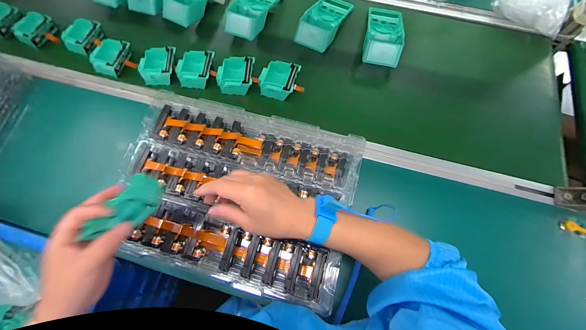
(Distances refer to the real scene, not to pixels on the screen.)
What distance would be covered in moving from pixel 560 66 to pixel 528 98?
15.03 inches

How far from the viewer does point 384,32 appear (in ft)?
2.06

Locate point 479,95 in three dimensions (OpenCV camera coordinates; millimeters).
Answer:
(555, -207, 768)

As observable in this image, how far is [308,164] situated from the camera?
0.44 m

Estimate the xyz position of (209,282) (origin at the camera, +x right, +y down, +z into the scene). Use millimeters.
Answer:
(-133, 186, 405)

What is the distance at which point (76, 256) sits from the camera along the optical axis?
260 millimetres

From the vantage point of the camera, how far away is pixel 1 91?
518mm

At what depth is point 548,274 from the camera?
0.49 m

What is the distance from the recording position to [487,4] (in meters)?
0.67

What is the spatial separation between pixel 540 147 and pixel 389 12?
47.6 cm

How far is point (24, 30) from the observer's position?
0.60 meters

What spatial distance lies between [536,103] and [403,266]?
626 millimetres

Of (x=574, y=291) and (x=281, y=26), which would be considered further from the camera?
(x=281, y=26)

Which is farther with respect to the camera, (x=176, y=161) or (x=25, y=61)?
(x=25, y=61)

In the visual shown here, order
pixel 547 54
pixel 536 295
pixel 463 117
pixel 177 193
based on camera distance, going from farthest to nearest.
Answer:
pixel 463 117, pixel 547 54, pixel 536 295, pixel 177 193

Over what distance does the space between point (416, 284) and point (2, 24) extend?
1019 mm

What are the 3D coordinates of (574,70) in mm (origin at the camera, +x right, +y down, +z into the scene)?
(734, -247, 677)

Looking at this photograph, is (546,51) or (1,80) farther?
(546,51)

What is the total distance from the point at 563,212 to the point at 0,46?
130.9cm

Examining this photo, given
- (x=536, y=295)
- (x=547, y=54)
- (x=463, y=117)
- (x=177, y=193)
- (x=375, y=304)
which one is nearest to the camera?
(x=375, y=304)

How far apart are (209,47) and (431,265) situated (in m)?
0.64

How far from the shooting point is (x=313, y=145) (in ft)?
1.49

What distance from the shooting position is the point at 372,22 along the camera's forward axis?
63.6cm
